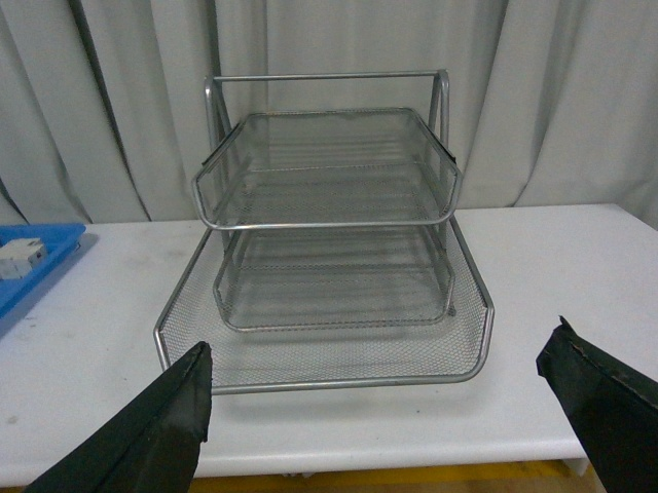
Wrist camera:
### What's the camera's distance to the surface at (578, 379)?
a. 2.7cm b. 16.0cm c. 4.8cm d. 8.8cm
d

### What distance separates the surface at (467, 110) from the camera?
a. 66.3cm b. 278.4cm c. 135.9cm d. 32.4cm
a

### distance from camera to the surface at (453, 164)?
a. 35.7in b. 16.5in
b

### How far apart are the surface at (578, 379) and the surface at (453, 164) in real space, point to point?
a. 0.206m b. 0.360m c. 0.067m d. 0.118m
b

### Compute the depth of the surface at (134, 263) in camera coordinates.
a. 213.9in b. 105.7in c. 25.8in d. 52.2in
c

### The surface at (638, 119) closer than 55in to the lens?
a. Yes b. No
a

